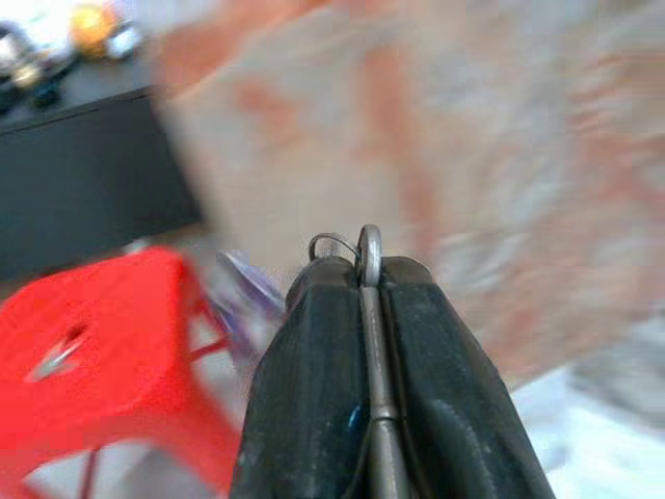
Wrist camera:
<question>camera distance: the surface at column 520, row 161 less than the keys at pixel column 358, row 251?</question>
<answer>no</answer>
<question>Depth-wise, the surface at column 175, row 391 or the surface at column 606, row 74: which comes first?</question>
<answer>surface at column 606, row 74</answer>
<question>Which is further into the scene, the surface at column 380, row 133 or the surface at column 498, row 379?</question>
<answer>surface at column 380, row 133</answer>
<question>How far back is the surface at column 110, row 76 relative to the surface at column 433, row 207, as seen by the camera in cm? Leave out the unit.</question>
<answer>49.1</answer>
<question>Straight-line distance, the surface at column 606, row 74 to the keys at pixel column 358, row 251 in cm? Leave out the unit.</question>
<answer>33.5</answer>
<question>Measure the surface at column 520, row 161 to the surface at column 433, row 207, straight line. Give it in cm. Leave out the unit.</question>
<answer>8.2</answer>
